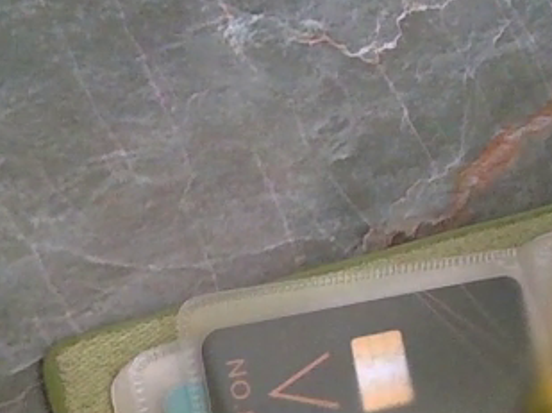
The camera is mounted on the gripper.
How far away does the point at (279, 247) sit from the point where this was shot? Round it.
around 4 in
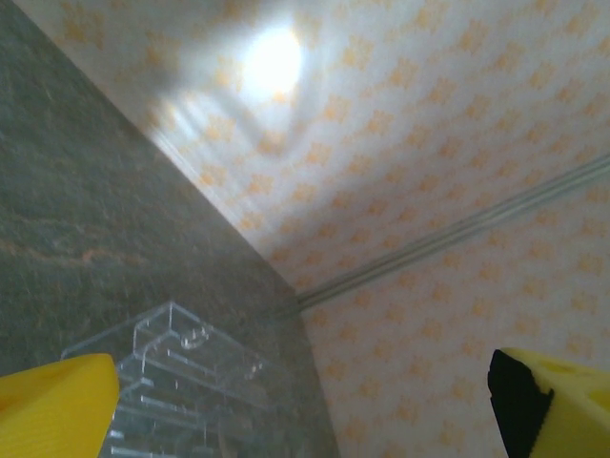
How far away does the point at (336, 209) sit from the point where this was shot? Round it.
around 32 in
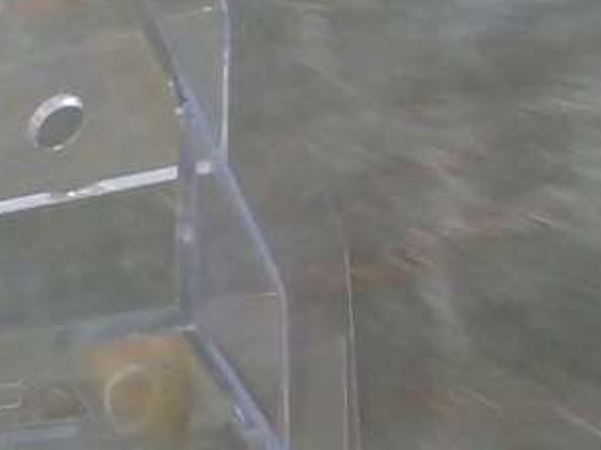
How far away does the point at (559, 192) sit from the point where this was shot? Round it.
around 6 in
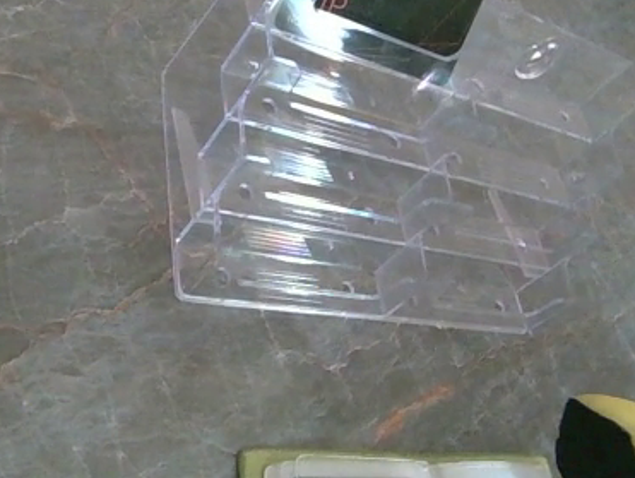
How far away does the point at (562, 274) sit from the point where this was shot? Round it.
around 16 in
